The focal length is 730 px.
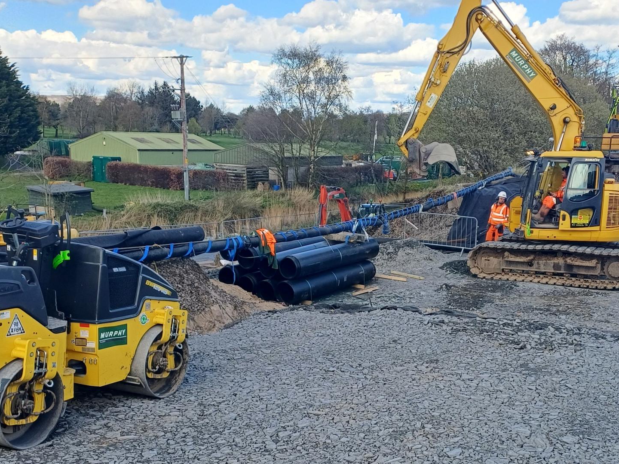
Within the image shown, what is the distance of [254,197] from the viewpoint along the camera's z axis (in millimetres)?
29672

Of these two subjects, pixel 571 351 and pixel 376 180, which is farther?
pixel 376 180

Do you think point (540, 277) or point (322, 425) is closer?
point (322, 425)

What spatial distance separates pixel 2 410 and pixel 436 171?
38030 mm

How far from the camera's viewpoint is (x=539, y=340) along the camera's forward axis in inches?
382

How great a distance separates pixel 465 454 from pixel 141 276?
3.36 metres

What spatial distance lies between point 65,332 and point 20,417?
757 mm

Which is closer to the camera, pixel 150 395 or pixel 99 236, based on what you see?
pixel 150 395

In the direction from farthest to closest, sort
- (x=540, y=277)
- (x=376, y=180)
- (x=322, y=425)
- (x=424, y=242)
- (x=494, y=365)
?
1. (x=376, y=180)
2. (x=424, y=242)
3. (x=540, y=277)
4. (x=494, y=365)
5. (x=322, y=425)

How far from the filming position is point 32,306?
5.64m

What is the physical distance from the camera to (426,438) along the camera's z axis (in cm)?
619

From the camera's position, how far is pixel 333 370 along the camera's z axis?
8253mm

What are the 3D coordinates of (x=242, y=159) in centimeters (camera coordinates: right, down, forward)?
(-422, -454, 4543)

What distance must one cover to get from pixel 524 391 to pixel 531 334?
2.64 m

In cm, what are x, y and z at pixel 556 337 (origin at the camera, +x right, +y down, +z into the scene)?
(331, 141, 993)

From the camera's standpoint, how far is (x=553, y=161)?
16.1 meters

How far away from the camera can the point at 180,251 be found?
11.0 metres

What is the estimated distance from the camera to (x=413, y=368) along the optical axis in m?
8.40

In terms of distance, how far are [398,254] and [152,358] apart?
11934 mm

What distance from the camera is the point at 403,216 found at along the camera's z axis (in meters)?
21.7

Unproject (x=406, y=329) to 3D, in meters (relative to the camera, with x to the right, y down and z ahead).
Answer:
(1.36, 1.38, 10.34)

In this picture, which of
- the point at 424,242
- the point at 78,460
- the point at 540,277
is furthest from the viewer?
the point at 424,242

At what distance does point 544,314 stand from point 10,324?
32.6 ft
